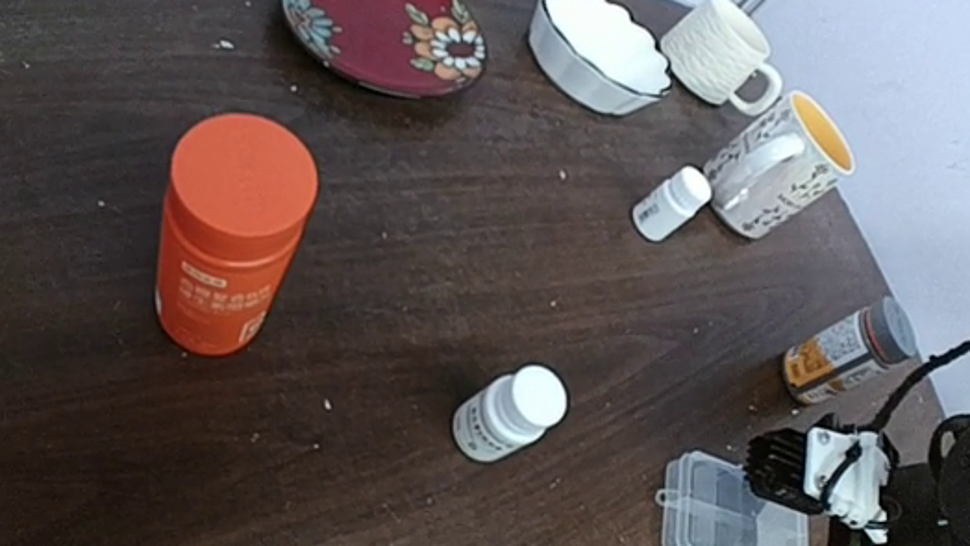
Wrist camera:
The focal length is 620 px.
Side to side, the width of the small white bottle at (x=521, y=406) is about 0.033 m.
